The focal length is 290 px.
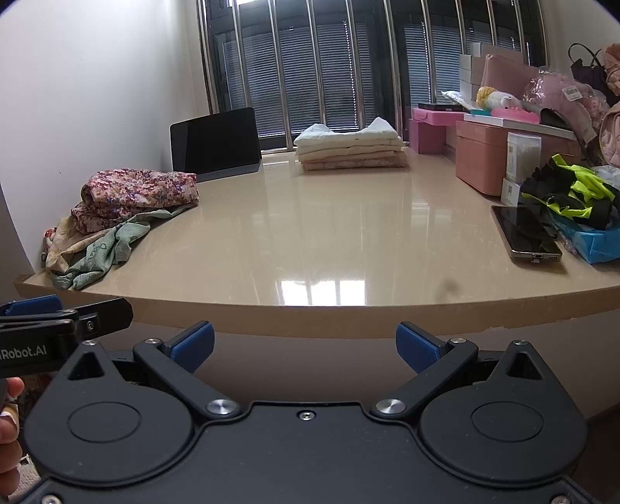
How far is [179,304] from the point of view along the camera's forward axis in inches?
11.43

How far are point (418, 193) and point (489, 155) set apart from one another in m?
0.155

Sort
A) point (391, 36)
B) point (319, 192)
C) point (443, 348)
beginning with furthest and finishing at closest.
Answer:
point (391, 36)
point (319, 192)
point (443, 348)

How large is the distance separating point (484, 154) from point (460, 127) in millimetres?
121

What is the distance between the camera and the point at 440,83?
0.790 metres

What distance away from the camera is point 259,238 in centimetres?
40.0

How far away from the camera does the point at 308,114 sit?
0.934m

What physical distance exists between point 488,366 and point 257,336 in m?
0.241

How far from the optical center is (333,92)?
891 millimetres

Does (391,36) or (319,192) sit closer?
(319,192)

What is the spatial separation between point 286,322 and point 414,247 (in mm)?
177

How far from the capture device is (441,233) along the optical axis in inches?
13.93

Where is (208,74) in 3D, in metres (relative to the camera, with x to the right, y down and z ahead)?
(-0.360, -0.660, 0.884)

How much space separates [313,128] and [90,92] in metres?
0.635

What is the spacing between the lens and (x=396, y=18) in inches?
27.88

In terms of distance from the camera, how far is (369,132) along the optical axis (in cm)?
63.3

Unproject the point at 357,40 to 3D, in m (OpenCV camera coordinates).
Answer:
(0.170, -0.699, 0.756)

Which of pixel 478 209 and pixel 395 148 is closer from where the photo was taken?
pixel 478 209

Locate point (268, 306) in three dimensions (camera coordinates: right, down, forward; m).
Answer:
(-0.035, 0.051, 0.271)

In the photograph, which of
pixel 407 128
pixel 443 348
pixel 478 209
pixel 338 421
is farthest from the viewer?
pixel 407 128

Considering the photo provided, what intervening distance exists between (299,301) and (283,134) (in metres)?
0.862

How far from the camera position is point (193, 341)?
0.106 m

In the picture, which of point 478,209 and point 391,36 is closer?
point 478,209
